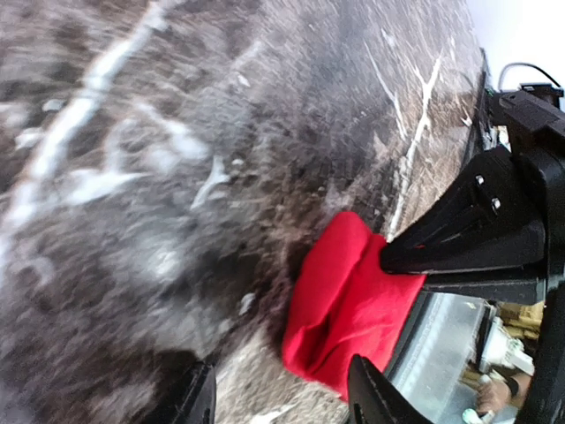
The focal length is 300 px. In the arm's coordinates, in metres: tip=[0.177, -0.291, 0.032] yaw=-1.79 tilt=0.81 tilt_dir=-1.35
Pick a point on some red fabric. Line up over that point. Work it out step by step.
Red fabric: pixel (350, 308)
Where the gripper would land: (239, 346)
Gap right in the picture ≈ 0.043 m
Gap up in the picture ≈ 0.009 m
Picture right, in the arm's axes = (cos(yaw), sin(yaw)) = (cos(-1.79), sin(-1.79)) = (-0.217, -0.976)
Picture up, in the arm's axes = (-sin(yaw), cos(yaw)) = (0.976, -0.217)
Move = gap right · picture right + gap up · picture up = 0.043 · (-0.217, -0.976) + 0.009 · (0.976, -0.217) = (-0.001, -0.044) m
Goal = tip + move = (0.177, -0.291) + (-0.001, -0.044) = (0.176, -0.335) m
Distance to move = √((-0.001)² + (-0.044)²) = 0.044 m
Lined up already (within 0.02 m)? 0.044 ≥ 0.02, so no
